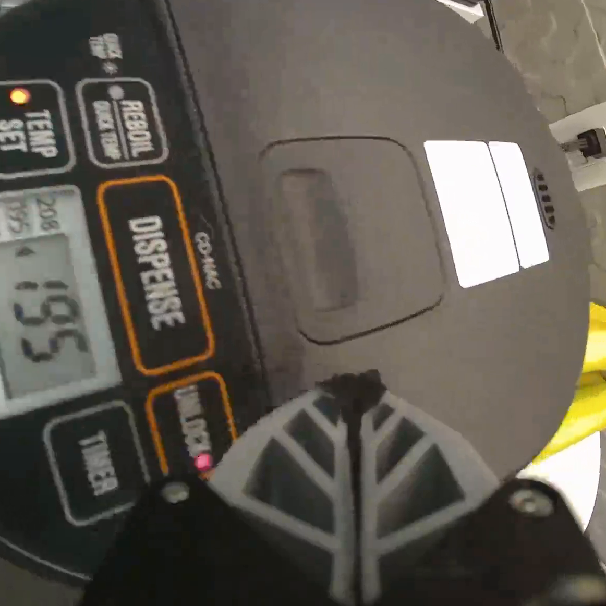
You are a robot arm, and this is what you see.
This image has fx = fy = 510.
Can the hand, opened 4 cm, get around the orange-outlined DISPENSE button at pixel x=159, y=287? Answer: yes
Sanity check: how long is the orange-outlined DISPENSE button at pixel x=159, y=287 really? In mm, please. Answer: Approximately 45 mm.
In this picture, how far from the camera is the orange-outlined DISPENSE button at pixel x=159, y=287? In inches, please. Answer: The depth is 4.4 in.
